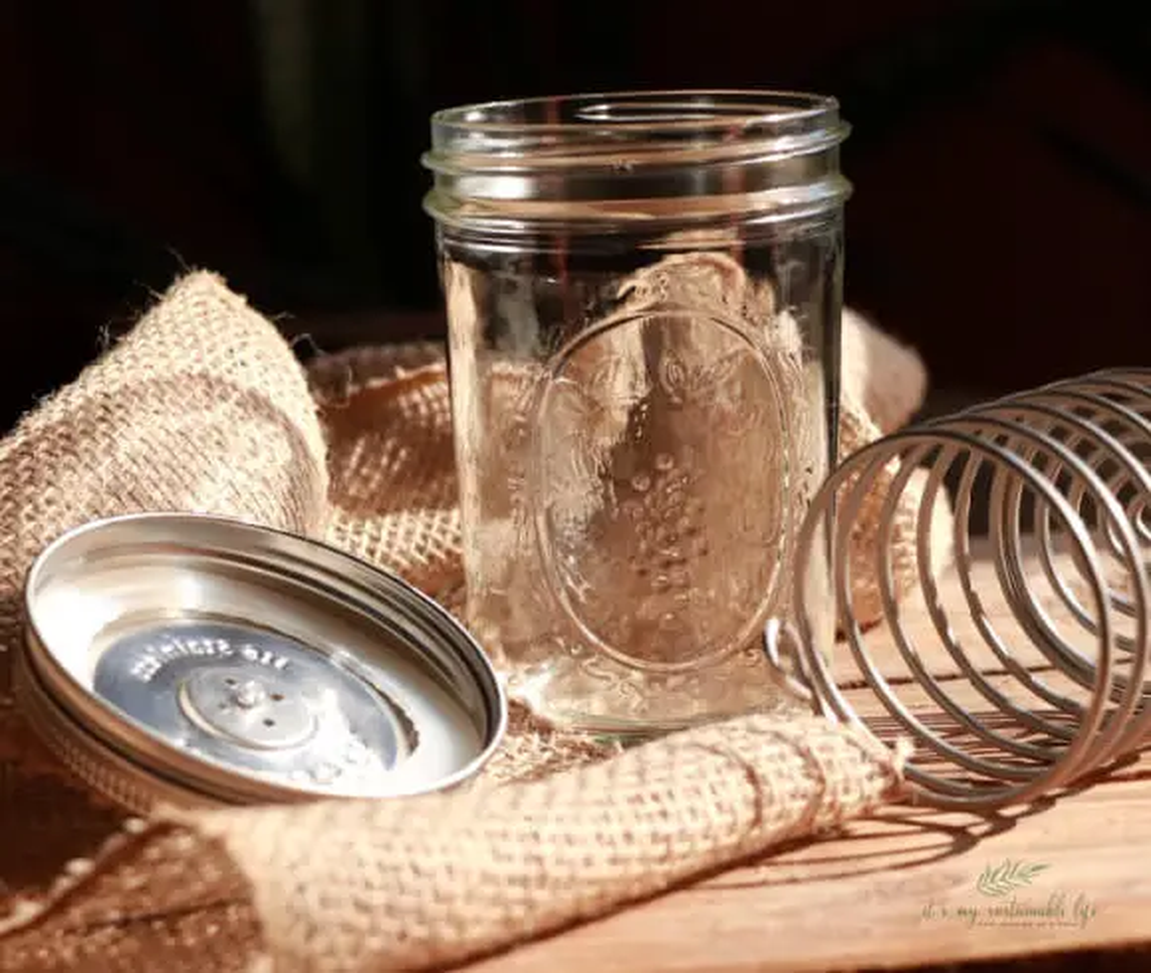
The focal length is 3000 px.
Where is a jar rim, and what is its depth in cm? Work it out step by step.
Pixel: (636, 157)
Edges: (425, 165), (838, 145)
Apparent span = sqrt((838 - 425)^2 + (165 - 145)^2) = 413 px
Real span ≈ 8.1 cm
Distance from the camera = focal length * real span / apparent span = 3000 * 8.1 / 413 = 58.8 cm
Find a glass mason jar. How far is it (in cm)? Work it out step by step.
Pixel: (639, 384)
Edges: (628, 729), (645, 98)
Apparent span = sqrt((645 - 628)^2 + (729 - 98)^2) = 631 px
Real span ≈ 12.8 cm
Distance from the camera = focal length * real span / apparent span = 3000 * 12.8 / 631 = 60.9 cm
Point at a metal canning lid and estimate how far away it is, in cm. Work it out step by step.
Pixel: (247, 670)
Edges: (28, 630), (505, 713)
Apparent span = sqrt((505 - 28)^2 + (713 - 630)^2) = 484 px
Real span ≈ 8.9 cm
Distance from the camera = focal length * real span / apparent span = 3000 * 8.9 / 484 = 55.2 cm
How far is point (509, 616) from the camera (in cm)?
62.3
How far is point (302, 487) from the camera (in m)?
0.646
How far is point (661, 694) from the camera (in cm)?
61.1
